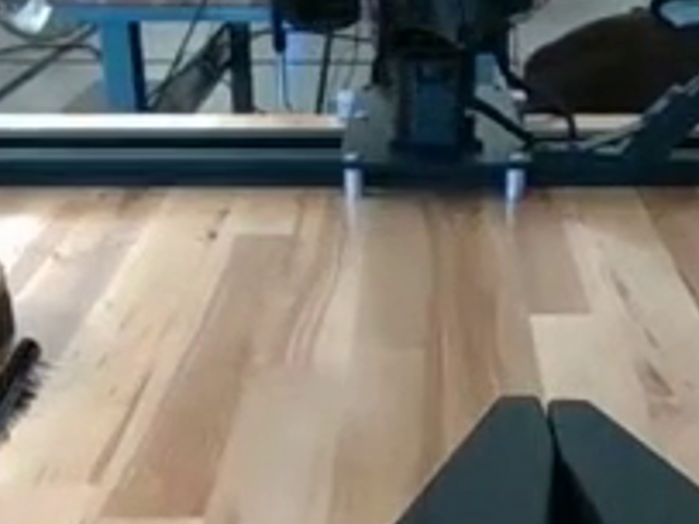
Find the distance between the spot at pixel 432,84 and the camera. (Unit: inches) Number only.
29
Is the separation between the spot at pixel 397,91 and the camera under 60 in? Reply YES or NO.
YES.
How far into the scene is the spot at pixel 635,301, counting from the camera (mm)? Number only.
579
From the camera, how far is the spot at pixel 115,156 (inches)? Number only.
31
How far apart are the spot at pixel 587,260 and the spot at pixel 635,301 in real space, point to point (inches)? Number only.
2
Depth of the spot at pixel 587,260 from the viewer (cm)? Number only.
63
